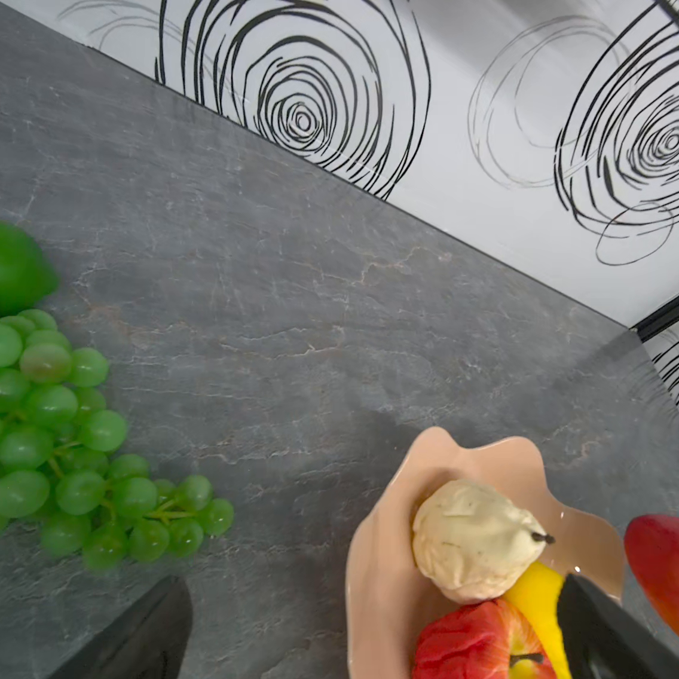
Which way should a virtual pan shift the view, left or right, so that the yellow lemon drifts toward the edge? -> left
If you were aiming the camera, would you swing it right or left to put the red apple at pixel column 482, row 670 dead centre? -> right
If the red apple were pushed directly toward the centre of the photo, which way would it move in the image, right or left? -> left
